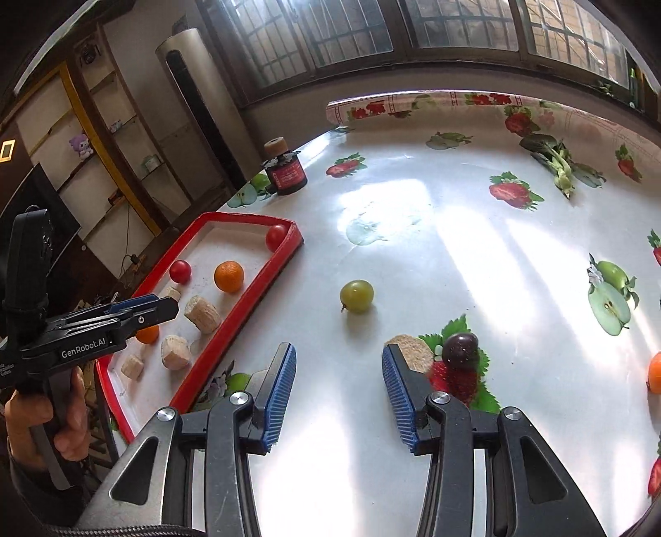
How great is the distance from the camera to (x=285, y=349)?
107mm

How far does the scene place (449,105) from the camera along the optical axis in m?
0.344

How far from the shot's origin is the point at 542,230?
0.655 feet

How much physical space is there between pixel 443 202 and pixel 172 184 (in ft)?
6.833

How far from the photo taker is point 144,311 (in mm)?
150

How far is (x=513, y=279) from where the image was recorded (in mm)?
181

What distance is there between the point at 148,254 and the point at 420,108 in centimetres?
199.9

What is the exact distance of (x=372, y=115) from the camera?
433 millimetres

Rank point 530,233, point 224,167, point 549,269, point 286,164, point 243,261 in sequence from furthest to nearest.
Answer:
point 224,167 > point 286,164 > point 243,261 > point 530,233 > point 549,269

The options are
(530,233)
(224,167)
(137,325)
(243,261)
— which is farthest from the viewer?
(224,167)

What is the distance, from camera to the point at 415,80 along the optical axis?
0.921 metres

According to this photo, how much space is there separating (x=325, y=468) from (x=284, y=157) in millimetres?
412

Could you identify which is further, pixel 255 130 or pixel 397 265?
pixel 255 130

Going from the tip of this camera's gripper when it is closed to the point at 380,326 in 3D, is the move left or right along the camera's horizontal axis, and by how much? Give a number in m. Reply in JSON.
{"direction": "right", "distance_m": 0.033}

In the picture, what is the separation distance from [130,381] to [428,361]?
0.342m

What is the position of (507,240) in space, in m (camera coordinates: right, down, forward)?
(0.168, -0.043, 0.207)

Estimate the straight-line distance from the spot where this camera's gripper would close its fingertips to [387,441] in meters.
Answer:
0.074

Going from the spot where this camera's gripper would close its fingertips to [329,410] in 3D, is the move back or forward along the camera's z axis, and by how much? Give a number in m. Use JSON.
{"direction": "forward", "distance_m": 0.036}

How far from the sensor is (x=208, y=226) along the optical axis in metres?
0.373

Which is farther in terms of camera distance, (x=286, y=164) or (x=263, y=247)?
(x=286, y=164)

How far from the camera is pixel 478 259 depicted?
206mm

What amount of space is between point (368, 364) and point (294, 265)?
14.2 centimetres

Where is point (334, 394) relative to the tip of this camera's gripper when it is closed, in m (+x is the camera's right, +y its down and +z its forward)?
(-0.003, 0.043, 0.044)

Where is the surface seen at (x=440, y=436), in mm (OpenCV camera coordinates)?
(31, 46, 62)

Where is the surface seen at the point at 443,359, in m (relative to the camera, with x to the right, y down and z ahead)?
(0.071, 0.050, 0.153)

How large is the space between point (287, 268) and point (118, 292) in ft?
6.334

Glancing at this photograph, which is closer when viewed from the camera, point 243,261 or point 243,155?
point 243,261
